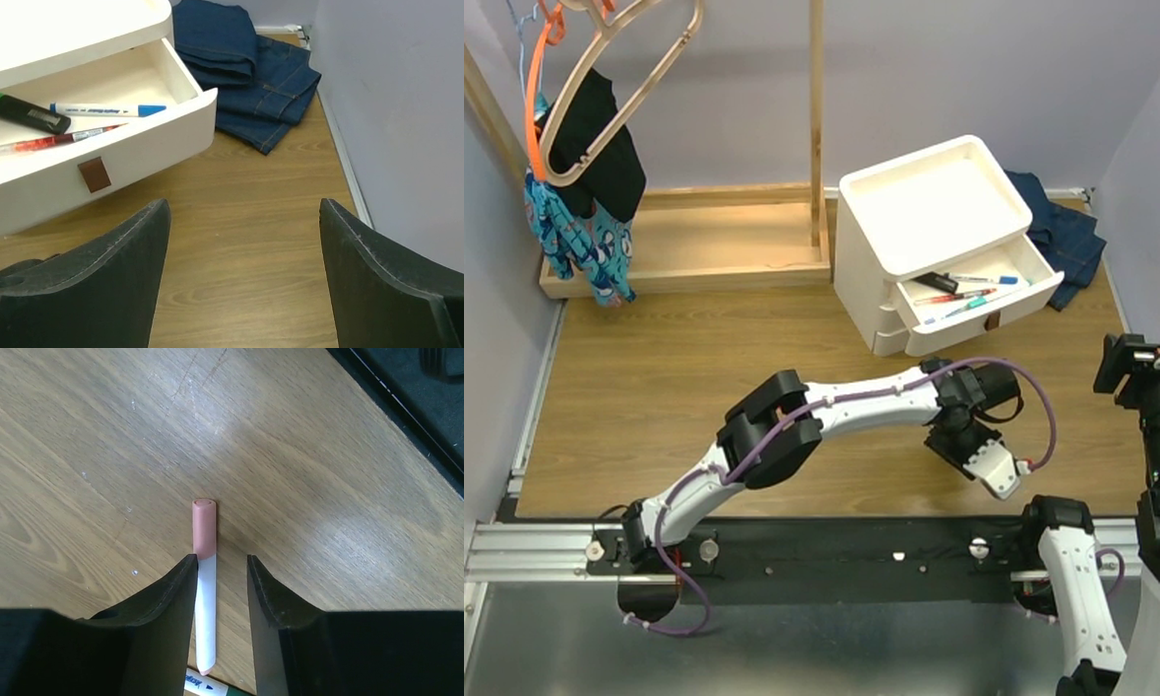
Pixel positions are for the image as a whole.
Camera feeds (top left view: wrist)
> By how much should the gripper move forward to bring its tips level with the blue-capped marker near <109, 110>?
231 millimeters
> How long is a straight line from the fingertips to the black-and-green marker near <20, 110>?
351 millimeters
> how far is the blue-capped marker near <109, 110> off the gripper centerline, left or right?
left by 157 millimeters
